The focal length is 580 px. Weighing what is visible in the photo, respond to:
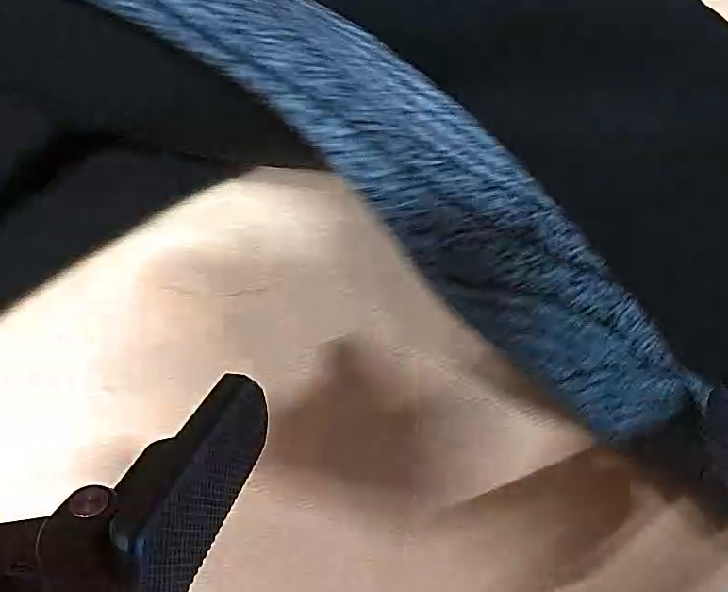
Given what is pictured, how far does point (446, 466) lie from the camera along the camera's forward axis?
17.7 cm

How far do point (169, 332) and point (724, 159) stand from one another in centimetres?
19.1

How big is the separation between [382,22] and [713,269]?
5.40 inches

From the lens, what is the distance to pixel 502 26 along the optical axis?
167 millimetres

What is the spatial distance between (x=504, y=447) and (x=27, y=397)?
0.15 meters

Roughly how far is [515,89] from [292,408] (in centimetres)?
11.9

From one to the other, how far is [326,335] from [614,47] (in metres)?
0.13

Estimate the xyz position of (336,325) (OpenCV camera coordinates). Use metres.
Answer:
(-0.008, 0.009, 0.173)

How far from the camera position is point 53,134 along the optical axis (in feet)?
0.52

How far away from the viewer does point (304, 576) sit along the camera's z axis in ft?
0.56

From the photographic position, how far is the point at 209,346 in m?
0.17

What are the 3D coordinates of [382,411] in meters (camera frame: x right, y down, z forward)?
(0.005, 0.035, 0.175)

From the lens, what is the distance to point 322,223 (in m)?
0.17

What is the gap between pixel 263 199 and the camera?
0.17m

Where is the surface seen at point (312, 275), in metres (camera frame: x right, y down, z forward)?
(-0.015, -0.006, 0.172)

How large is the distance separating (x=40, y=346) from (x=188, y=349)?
51mm

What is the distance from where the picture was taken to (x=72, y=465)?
16.5 centimetres

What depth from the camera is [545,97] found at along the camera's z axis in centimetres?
16.8
